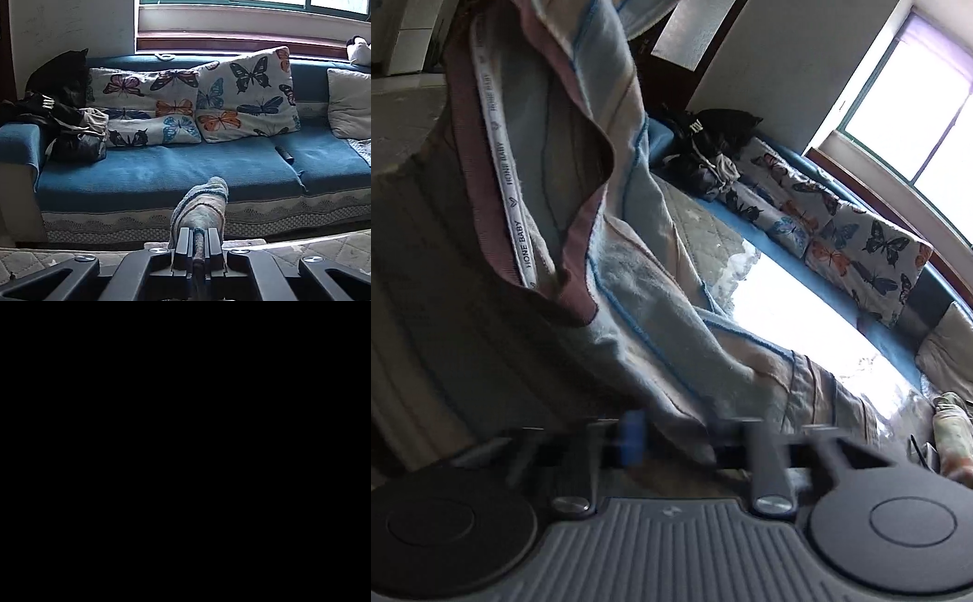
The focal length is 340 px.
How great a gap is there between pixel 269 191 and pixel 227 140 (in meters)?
0.423

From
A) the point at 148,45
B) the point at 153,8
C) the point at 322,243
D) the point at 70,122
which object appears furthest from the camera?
the point at 153,8

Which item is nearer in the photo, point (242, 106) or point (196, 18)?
point (242, 106)

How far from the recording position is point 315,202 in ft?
4.707

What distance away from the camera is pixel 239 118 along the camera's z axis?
1795mm

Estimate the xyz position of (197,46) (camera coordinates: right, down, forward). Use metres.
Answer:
(0.077, -0.700, 2.188)

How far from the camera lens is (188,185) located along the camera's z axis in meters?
1.352

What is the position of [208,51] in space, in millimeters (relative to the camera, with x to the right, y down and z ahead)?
(142, -624, 2072)

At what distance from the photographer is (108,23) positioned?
1840 mm

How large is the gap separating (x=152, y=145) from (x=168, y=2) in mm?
1414

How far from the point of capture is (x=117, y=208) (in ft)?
4.335

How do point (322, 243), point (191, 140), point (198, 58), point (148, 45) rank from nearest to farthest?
point (322, 243), point (191, 140), point (198, 58), point (148, 45)

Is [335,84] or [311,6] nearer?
[335,84]

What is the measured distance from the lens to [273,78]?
1.825m

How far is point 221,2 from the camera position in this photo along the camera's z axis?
8.260 feet

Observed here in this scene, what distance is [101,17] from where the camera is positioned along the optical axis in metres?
1.817

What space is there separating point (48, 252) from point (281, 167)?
1.189 m

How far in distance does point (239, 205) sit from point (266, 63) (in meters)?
0.866

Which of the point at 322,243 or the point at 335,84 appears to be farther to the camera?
the point at 335,84

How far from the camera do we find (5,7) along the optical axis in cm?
169.7

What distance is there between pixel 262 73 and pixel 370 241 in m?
1.414

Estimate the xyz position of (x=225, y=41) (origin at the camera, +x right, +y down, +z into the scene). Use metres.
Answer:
(0.272, -0.750, 2.207)

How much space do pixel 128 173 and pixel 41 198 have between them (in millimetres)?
384
